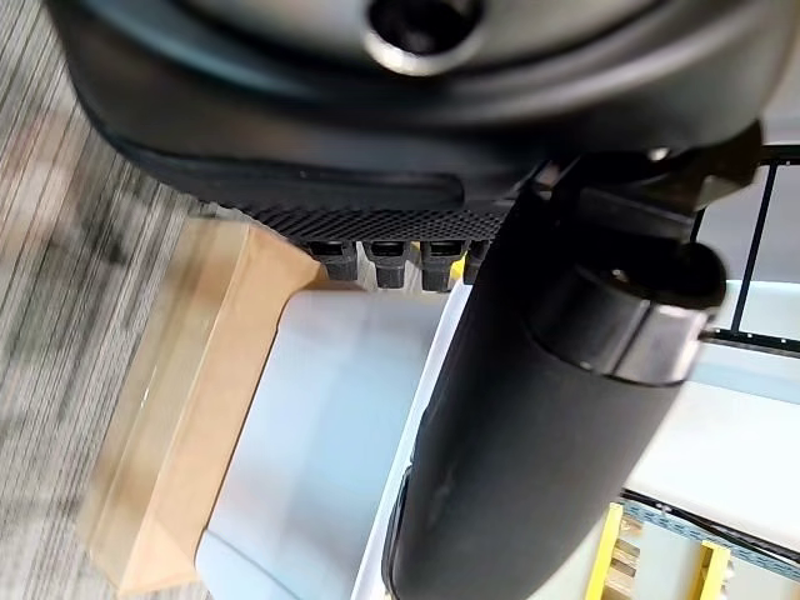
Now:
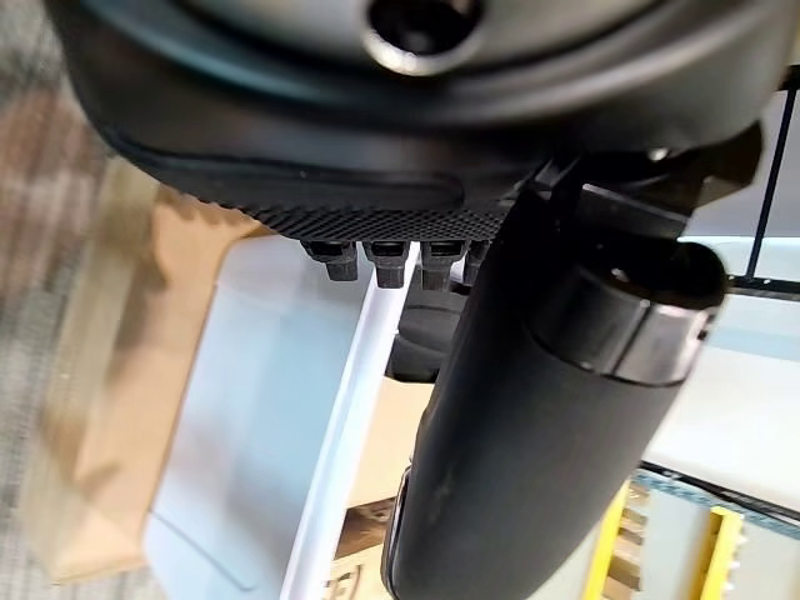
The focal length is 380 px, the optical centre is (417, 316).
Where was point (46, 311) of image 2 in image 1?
[123, 347]
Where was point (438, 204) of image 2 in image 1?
on the gripper
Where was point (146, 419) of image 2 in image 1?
[210, 445]
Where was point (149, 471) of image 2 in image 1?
[207, 493]
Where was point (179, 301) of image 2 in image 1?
[245, 342]
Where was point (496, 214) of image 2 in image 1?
on the gripper
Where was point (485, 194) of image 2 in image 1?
on the gripper
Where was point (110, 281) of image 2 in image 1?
[193, 326]
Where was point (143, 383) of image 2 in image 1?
[210, 413]
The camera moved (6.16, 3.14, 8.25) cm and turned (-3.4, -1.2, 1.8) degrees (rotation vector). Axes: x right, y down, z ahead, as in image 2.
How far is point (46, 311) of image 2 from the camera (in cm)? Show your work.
Same point in image 1: (123, 347)
Lens distortion: small
Without the rotation = (123, 347) rotated by (3.4, 1.2, -1.8) degrees = (137, 333)
Shift in x = 137 - 46 = 91 px
Pixels from centre = 137 - 417 = -280 px
Depth = (focal length * move right - pixels from centre * move ahead) / shift = (380 * 6.16 - (-280) * 8.25) / 91 = (2340.8 - (-2310)) / 91 = 4650.8 / 91 = 51.1 cm
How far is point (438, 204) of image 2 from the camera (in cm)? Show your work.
Same point in image 1: it moves with the camera, so can't triangulate
Depth ~ 6.8 cm
